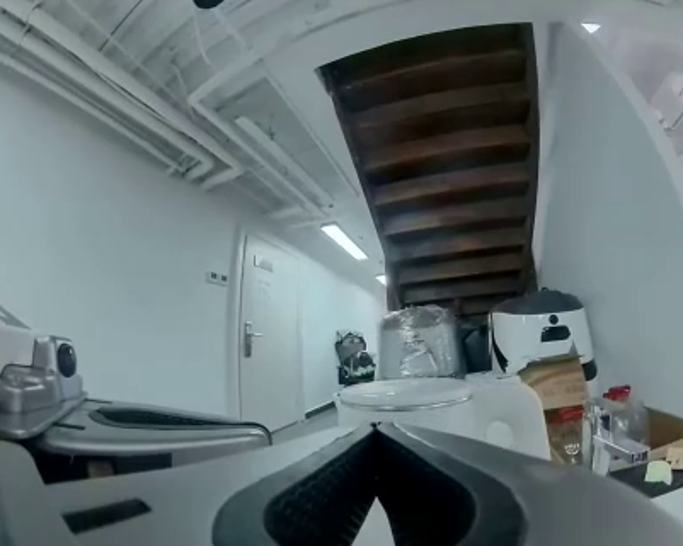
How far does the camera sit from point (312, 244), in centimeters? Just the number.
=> 387.4
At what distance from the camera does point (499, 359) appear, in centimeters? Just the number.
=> 127.6
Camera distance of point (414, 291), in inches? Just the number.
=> 104.7
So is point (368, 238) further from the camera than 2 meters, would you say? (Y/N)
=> Y.
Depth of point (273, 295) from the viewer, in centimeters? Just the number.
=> 295.6
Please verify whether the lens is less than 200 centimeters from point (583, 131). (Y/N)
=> Y.
